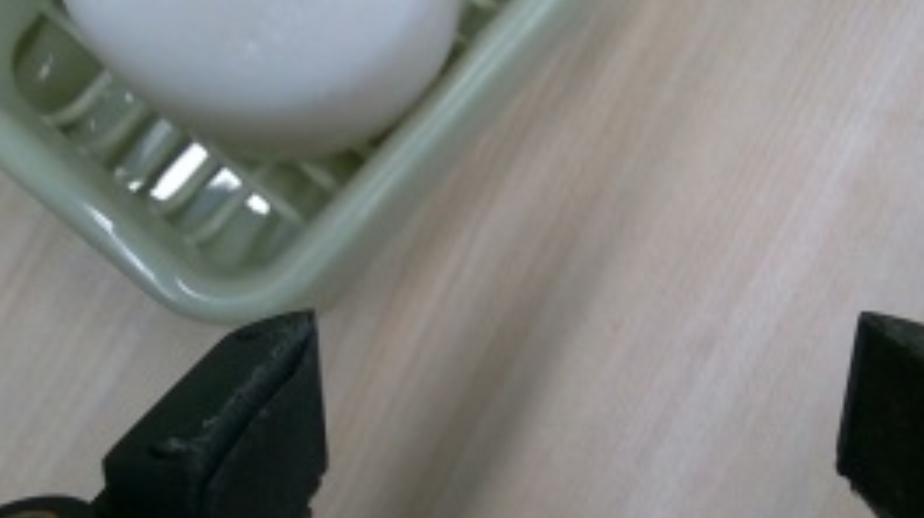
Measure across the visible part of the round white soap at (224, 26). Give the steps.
True span: about 5.9 cm
Endpoints: (78, 26), (456, 26)
Span in the image = 456 - 78 = 378 px
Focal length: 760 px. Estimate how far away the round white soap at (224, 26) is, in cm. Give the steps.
Distance = focal length * true span / span in the image = 760 * 5.9 / 378 = 11.9 cm
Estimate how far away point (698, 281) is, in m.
0.18
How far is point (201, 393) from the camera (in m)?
0.07
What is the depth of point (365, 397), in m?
0.17
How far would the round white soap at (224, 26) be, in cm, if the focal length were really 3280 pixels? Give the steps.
Distance = focal length * true span / span in the image = 3280 * 5.9 / 378 = 51.2 cm
